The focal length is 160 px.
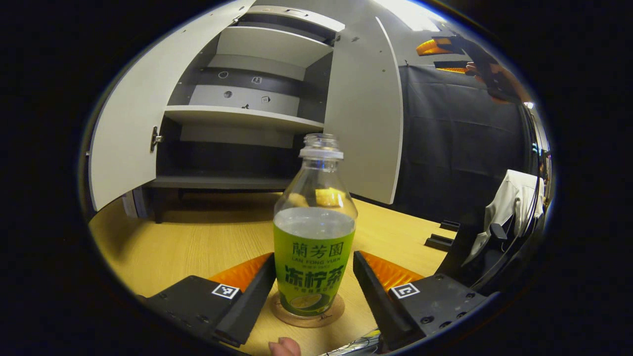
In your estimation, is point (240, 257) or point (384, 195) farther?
point (384, 195)

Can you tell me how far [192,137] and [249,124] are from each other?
246 millimetres

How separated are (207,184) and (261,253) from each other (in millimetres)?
214

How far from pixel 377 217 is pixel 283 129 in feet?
1.686

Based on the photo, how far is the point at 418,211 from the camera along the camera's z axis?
0.989 m

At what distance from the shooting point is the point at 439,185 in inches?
35.23

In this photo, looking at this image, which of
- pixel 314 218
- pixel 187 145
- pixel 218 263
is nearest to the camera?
pixel 314 218

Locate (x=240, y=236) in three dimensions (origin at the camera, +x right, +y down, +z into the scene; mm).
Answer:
(-179, 149, 319)

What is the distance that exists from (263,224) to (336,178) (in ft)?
1.184

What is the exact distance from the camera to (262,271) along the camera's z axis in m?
0.101

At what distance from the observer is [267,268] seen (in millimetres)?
109

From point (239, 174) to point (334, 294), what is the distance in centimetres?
48.0

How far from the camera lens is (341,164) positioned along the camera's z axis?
408 millimetres

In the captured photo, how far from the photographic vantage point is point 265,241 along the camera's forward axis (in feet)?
1.046

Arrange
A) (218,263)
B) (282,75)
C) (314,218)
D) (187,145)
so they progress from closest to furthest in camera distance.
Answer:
(314,218) → (218,263) → (187,145) → (282,75)

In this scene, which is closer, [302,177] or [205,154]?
[302,177]

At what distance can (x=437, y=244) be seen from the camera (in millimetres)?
296

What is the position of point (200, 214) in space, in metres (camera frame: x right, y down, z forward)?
(-0.352, 0.117, 0.374)

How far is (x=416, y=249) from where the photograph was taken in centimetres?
30.7

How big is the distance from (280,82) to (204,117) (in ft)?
1.487

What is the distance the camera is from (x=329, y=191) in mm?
105

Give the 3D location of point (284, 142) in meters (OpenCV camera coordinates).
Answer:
(-0.139, -0.185, 0.660)

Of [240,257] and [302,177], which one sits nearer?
[302,177]
